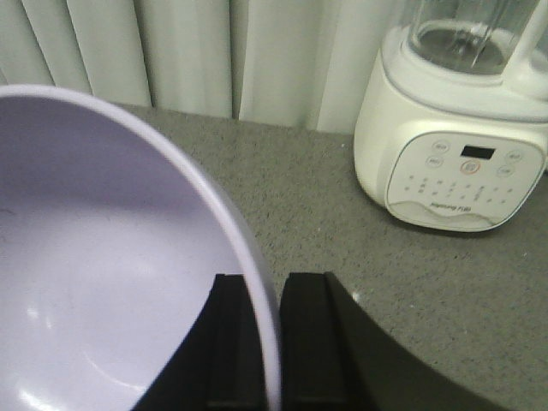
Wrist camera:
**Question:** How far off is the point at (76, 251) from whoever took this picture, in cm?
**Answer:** approx. 15.7 cm

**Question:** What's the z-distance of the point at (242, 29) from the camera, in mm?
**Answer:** approx. 583 mm

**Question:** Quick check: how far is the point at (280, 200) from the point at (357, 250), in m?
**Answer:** approx. 0.118 m

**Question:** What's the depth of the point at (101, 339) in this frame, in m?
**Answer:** approx. 0.157 m

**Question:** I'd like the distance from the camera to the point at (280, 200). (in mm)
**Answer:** approx. 549 mm

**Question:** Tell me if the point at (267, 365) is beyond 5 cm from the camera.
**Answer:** yes

